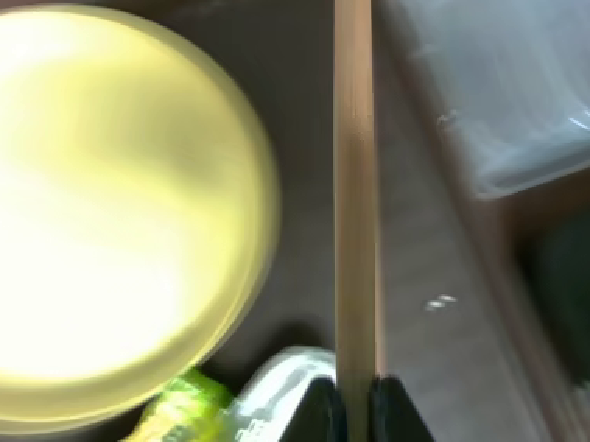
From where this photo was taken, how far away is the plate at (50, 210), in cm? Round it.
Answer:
25 centimeters
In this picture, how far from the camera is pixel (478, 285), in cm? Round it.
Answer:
25 centimeters
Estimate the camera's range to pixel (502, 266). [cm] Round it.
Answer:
25 centimeters
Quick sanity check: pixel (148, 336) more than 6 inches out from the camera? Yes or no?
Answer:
Yes
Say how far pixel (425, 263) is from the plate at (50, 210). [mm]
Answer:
182 millimeters
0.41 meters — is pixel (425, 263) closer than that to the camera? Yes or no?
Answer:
Yes
